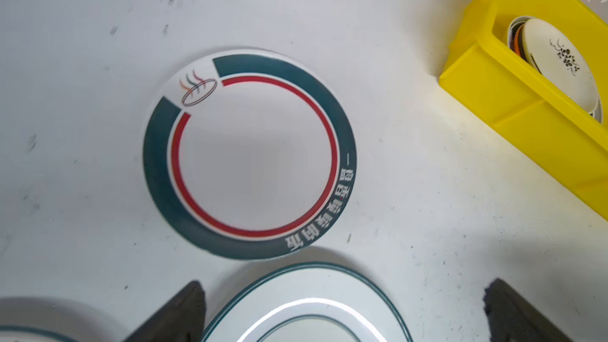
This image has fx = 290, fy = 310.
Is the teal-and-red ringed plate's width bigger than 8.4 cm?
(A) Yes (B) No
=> A
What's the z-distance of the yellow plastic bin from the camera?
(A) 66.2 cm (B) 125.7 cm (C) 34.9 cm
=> C
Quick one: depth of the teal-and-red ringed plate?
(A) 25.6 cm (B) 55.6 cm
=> A
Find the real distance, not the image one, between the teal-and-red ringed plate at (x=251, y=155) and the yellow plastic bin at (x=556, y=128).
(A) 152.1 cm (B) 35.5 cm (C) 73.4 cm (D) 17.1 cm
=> B
